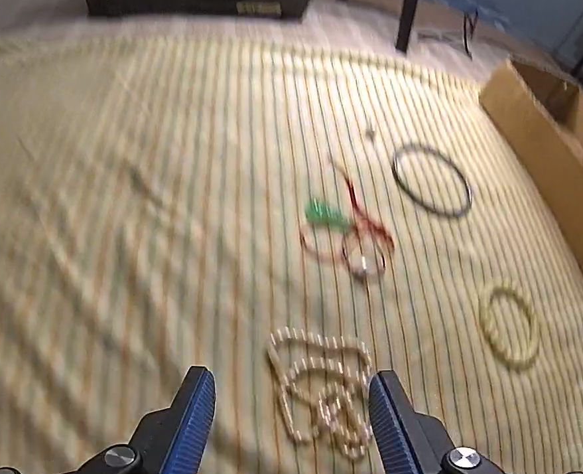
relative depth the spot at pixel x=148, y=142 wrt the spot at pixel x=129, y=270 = 2.1 inches
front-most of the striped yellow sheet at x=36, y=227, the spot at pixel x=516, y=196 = the striped yellow sheet at x=36, y=227
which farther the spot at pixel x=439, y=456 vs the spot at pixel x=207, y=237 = the spot at pixel x=207, y=237
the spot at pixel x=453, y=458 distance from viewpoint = 2.8 inches
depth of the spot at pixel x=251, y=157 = 10.5 inches
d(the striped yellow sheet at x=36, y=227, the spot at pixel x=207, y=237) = 3.9 inches
